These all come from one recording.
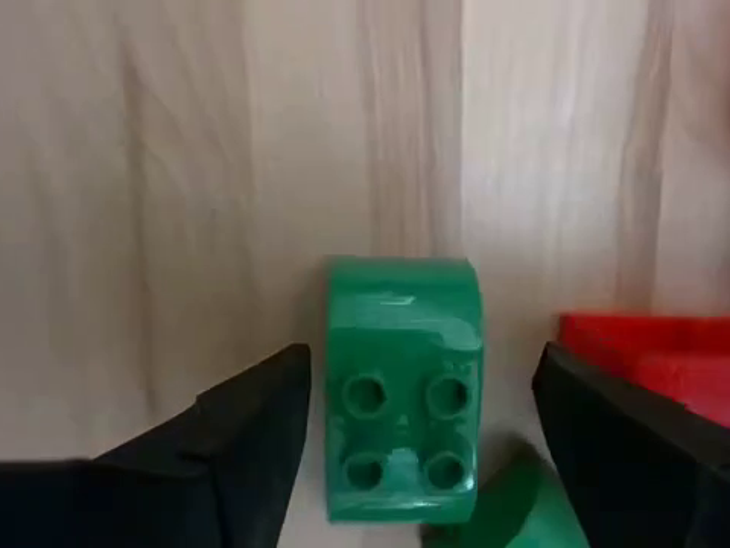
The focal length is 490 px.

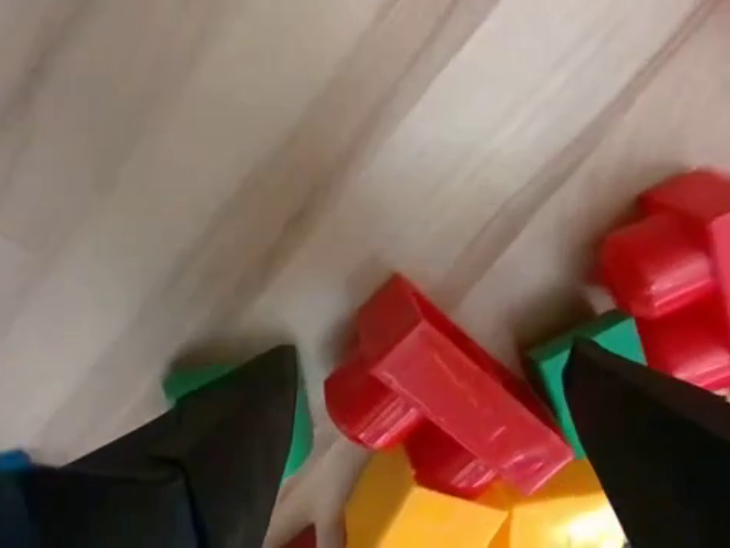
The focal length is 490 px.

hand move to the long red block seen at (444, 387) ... Right: 0.005 metres, down: 0.011 metres and forward: 0.006 metres
